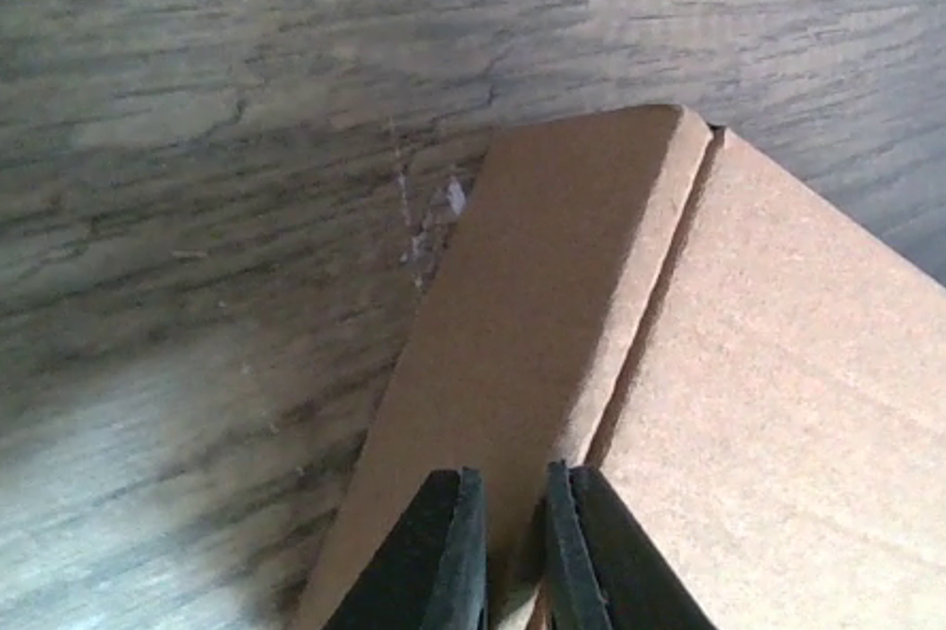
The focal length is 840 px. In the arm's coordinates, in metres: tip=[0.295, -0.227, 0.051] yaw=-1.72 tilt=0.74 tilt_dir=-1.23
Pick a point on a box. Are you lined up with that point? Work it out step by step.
Box: at (910, 520)
Spot straight below the gripper: (514, 517)
Offset right in the picture ≈ 0.065 m
Offset up in the picture ≈ -0.016 m
Picture right, in the arm's axes = (cos(yaw), sin(yaw)) = (cos(-1.72), sin(-1.72)) = (-0.149, -0.989)
Picture up, in the arm's axes = (-sin(yaw), cos(yaw)) = (0.989, -0.149)
Move = offset right · picture right + offset up · picture up = 0.065 · (-0.149, -0.989) + (-0.016) · (0.989, -0.149) = (-0.026, -0.062) m
Target = tip + move = (0.295, -0.227) + (-0.026, -0.062) = (0.269, -0.289) m
Distance to move = √((-0.026)² + (-0.062)²) = 0.067 m
Lined up (within 0.02 m)? 0.067 ≥ 0.02, so no
